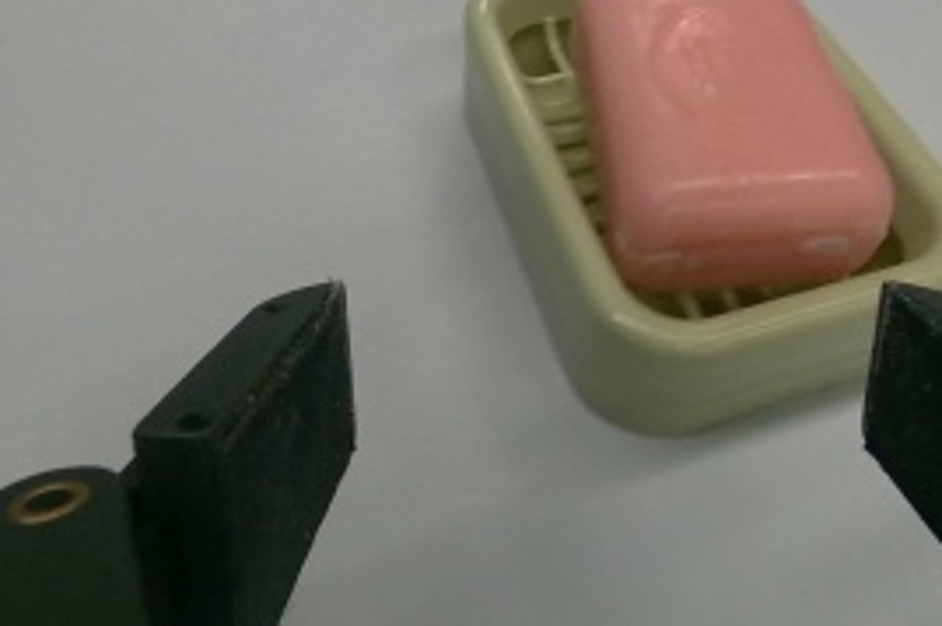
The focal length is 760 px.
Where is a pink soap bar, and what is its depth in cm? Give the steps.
Pixel: (747, 197)
Endpoints: (596, 148), (852, 107)
Apparent size = sqrt((852 - 596)^2 + (148 - 107)^2) = 259 px
True size: about 5.2 cm
Distance = focal length * true size / apparent size = 760 * 5.2 / 259 = 15.3 cm
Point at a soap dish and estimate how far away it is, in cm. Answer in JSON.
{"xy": [681, 358], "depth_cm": 13.8}
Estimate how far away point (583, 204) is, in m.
0.167
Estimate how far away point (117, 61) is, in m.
0.222
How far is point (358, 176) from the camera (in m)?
0.198
